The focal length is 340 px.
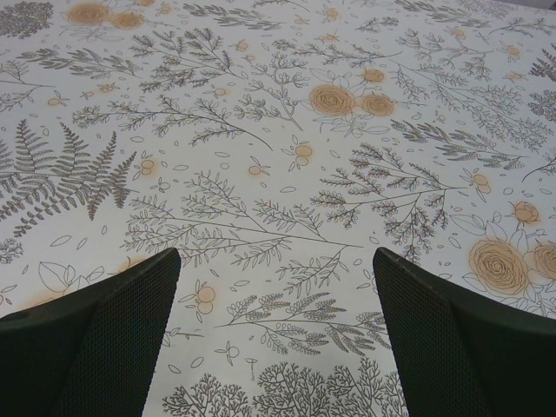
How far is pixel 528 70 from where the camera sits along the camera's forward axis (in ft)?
1.109

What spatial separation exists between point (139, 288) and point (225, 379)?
98 millimetres

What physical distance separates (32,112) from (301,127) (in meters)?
0.214

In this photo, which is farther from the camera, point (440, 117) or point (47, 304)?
point (440, 117)

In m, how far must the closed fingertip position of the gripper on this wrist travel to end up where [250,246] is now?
0.073

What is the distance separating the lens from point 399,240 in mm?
230

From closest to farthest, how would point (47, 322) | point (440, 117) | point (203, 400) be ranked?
point (47, 322) → point (203, 400) → point (440, 117)

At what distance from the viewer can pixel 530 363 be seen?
0.056 metres

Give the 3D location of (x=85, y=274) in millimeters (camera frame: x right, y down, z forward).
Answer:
(-116, 38, 203)

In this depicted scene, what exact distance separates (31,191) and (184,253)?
0.384ft

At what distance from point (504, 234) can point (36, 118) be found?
360 mm

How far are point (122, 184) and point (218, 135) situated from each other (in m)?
0.080

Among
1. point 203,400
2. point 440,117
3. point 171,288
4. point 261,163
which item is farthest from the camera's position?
point 440,117

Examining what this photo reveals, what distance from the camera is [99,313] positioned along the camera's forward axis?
0.276ft

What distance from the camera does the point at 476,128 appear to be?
29.0 cm

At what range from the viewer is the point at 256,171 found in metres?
0.251

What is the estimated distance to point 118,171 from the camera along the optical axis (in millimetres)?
243

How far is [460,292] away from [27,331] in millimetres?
102

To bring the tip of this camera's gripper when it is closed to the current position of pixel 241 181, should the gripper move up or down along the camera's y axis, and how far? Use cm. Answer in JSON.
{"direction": "up", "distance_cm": 4.1}

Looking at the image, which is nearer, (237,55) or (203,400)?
(203,400)

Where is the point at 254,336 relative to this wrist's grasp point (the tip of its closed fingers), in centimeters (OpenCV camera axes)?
(-1.2, 5.1, 4.3)

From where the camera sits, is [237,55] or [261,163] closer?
[261,163]

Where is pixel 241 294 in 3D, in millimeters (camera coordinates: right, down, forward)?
(-22, 49, 204)

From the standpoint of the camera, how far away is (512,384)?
0.061 metres

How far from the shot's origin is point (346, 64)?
323 mm

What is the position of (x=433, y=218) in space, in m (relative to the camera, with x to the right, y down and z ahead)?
(0.110, 0.004, 0.240)

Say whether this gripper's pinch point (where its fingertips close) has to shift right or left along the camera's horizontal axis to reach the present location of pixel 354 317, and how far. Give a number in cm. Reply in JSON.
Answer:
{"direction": "right", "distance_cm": 4.6}
